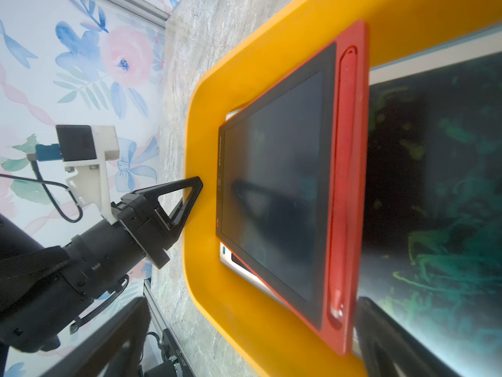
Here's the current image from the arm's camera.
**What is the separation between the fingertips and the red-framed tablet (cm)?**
The gap is 10.5 centimeters.

